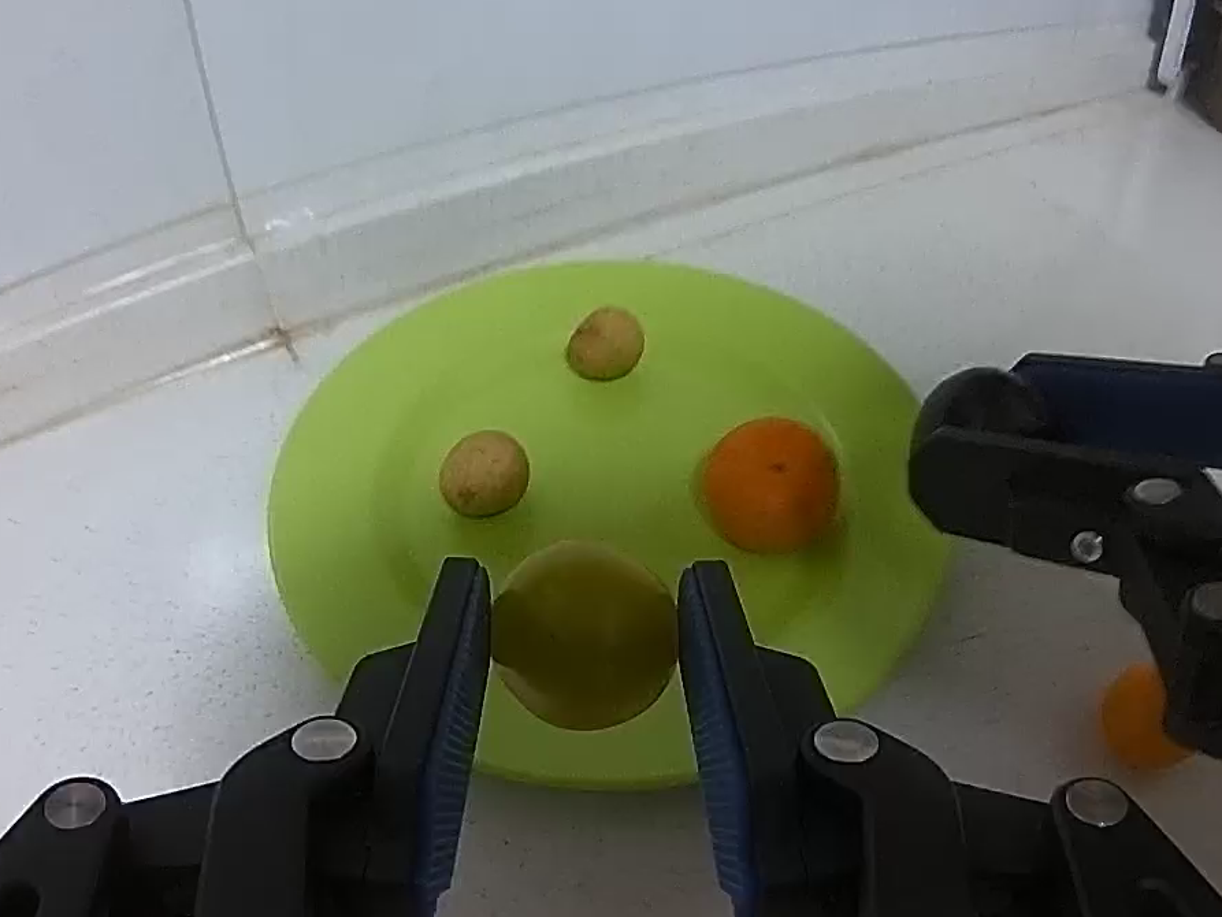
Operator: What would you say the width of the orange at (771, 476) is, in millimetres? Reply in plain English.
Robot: The orange at (771, 476) measures 41 millimetres across.
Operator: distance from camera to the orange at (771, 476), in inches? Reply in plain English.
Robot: The camera sees the orange at (771, 476) at a depth of 9 inches.
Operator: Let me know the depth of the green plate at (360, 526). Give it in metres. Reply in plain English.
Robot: The green plate at (360, 526) lies at roughly 0.25 metres from the camera.
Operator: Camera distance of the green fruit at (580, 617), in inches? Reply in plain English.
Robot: The estimated depth of the green fruit at (580, 617) from the camera is 4 inches.
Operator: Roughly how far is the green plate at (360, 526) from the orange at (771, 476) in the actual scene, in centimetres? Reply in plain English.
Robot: Measured in 3D, the distance from the green plate at (360, 526) to the orange at (771, 476) is 13 centimetres.
